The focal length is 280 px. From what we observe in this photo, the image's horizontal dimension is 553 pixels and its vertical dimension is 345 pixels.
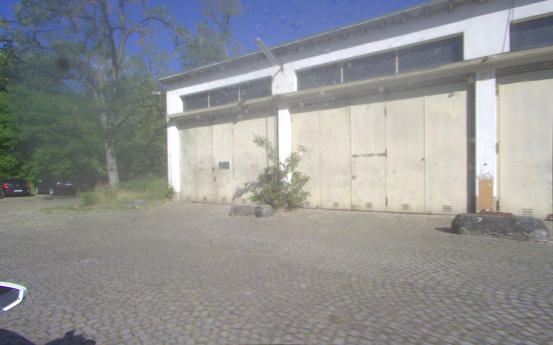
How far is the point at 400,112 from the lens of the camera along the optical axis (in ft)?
27.7

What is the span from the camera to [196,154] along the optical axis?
12785 millimetres

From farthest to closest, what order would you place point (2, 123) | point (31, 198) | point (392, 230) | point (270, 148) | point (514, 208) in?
1. point (2, 123)
2. point (31, 198)
3. point (270, 148)
4. point (514, 208)
5. point (392, 230)

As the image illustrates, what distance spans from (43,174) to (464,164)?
37.8 metres

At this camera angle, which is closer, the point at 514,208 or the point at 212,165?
the point at 514,208

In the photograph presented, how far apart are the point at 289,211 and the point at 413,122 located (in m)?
4.61

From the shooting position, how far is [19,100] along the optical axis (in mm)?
27326

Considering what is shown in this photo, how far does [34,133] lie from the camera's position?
27.9 m

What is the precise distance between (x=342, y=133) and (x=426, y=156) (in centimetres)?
258

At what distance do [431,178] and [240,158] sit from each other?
22.4 feet

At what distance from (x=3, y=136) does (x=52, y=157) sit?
13.3 feet

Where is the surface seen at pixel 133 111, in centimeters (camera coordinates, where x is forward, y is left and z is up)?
(1695, 858, 381)

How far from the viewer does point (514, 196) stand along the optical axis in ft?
23.4

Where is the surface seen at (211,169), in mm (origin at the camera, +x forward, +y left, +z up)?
(12358, 2869, 353)

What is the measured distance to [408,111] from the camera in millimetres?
8324

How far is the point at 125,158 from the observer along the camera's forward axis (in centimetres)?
5038

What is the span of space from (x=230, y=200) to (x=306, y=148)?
3.98 meters

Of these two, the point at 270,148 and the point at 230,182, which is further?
the point at 230,182

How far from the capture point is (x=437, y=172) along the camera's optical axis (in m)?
7.97

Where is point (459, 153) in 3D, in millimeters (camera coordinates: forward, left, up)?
(7720, -4985, 645)

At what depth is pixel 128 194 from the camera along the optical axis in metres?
13.8

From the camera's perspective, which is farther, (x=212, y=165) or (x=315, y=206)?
(x=212, y=165)

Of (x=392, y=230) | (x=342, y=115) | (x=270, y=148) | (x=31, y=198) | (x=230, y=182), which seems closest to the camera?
(x=392, y=230)
